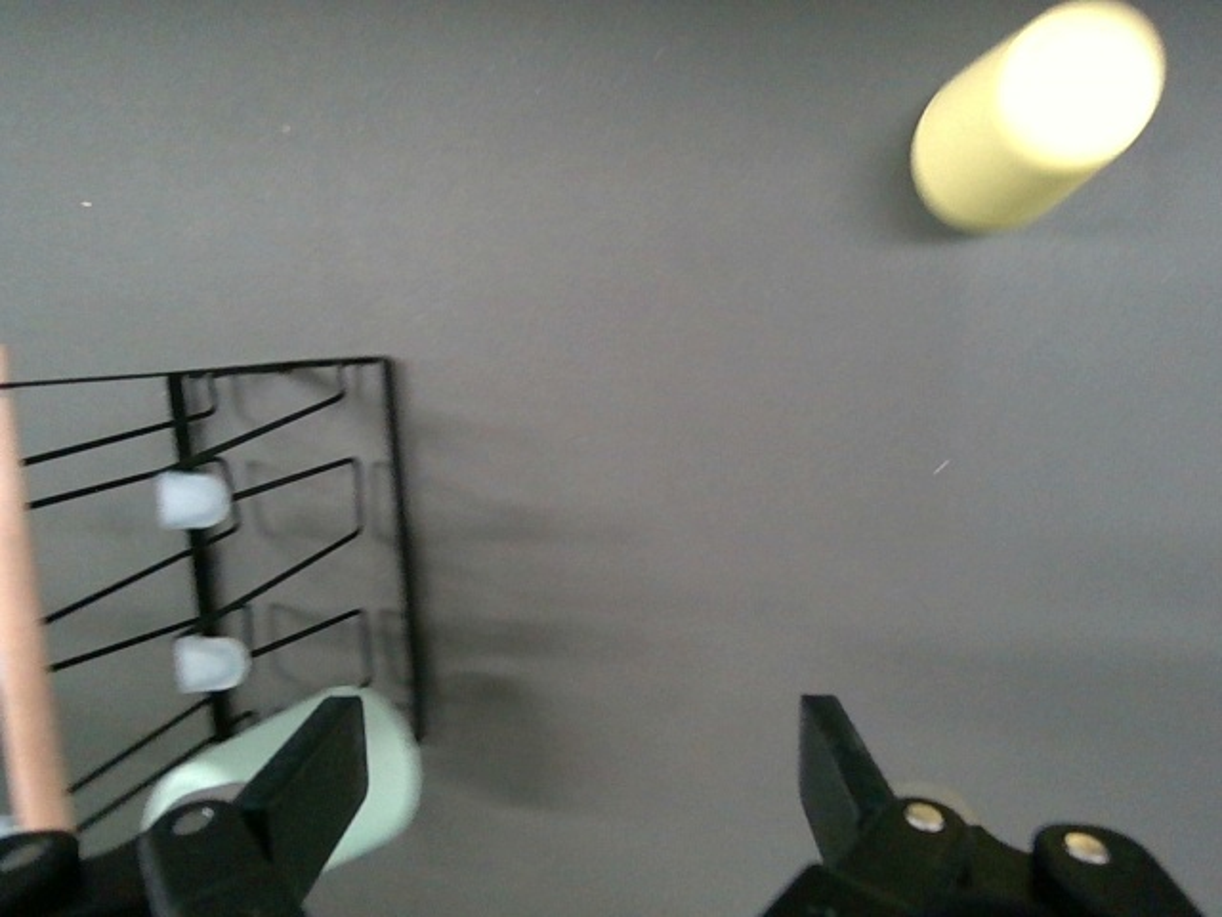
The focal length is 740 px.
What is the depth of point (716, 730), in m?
0.41
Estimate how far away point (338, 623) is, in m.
0.43
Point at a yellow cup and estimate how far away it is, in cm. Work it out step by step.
Pixel: (1037, 115)
Opposite edges: (989, 50), (1088, 181)
Apparent size = √((1088 - 989)² + (181 - 50)²) = 164 px
True size ≈ 6.4 cm
Depth = focal length · true size / apparent size = 740 · 6.4 / 164 = 28.9 cm
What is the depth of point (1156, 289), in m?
0.35
